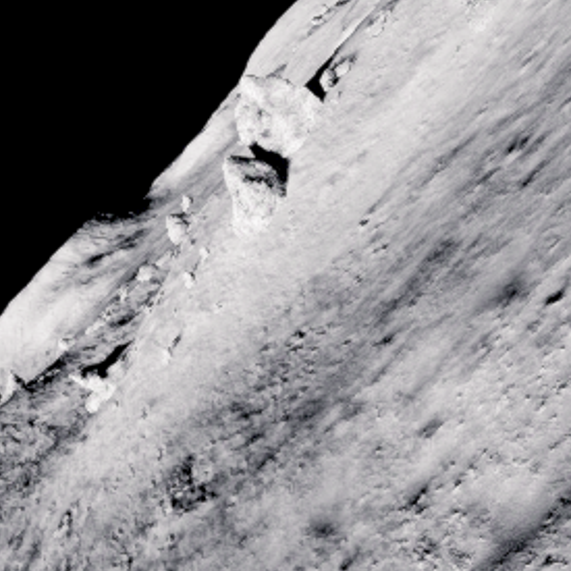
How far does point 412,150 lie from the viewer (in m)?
19.7

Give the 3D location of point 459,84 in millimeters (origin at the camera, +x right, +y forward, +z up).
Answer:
(4991, 19227, 5515)

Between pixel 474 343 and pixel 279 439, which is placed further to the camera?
pixel 279 439

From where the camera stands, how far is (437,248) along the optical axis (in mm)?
12967

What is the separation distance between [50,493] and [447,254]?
30.9 meters

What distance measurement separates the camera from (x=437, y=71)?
21257 millimetres

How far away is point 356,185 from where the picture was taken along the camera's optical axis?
22336 millimetres

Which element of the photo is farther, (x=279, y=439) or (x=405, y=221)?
(x=405, y=221)

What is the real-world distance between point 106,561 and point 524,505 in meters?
17.2

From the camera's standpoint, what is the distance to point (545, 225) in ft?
28.8

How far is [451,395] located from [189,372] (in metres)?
18.3

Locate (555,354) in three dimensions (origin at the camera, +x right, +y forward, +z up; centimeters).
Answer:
(278, 650, -70)

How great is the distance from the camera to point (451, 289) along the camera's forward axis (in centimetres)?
1083

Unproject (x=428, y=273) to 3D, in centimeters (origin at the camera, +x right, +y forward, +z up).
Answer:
(275, 1250, 19)

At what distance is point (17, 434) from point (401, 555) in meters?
55.6

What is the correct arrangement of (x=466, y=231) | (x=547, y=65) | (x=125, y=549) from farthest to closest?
(x=125, y=549)
(x=547, y=65)
(x=466, y=231)

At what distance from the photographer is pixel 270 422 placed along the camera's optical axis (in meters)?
15.7

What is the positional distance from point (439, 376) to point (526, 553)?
404cm

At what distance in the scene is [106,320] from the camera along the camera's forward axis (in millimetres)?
65484

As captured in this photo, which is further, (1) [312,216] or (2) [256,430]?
(1) [312,216]

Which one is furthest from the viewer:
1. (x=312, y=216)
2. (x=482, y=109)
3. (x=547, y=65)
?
(x=312, y=216)

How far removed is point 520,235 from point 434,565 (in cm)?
510

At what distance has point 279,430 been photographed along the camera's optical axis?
48.1ft
